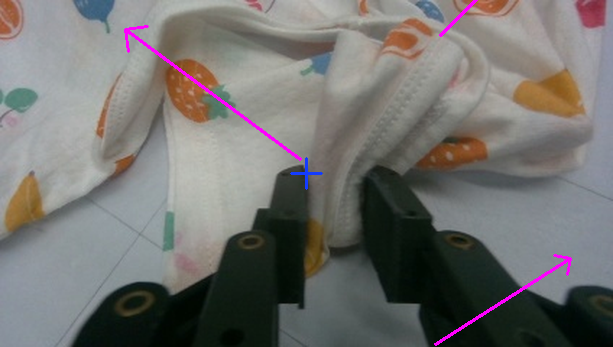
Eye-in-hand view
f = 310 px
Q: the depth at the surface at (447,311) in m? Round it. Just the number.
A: 0.06
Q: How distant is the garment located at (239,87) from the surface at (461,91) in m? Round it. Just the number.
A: 0.08
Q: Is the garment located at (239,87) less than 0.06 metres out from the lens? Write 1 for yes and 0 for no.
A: 0
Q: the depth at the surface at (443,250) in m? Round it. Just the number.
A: 0.06
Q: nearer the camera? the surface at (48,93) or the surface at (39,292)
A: surface at (39,292)
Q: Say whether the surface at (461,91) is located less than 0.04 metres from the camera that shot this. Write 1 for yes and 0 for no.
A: 0
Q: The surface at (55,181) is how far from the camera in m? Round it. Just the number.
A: 0.11
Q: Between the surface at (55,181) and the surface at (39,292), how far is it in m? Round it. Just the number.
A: 0.04
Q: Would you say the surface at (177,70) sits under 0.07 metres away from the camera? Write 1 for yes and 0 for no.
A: 0
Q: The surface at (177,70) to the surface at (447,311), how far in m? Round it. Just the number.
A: 0.12
